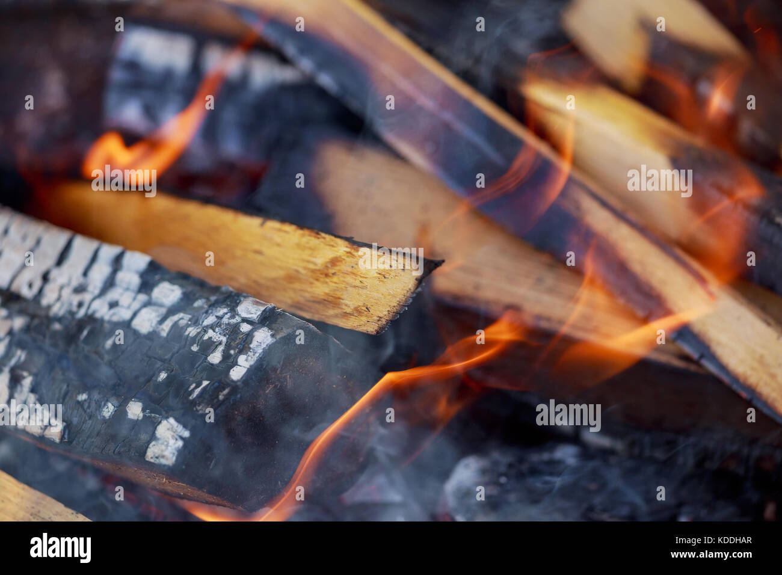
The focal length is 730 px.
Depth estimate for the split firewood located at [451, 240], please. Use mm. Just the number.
375
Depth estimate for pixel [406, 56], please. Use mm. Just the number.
385
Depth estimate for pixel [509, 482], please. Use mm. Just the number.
363
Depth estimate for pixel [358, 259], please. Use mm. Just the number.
322
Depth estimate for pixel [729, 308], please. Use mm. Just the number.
338
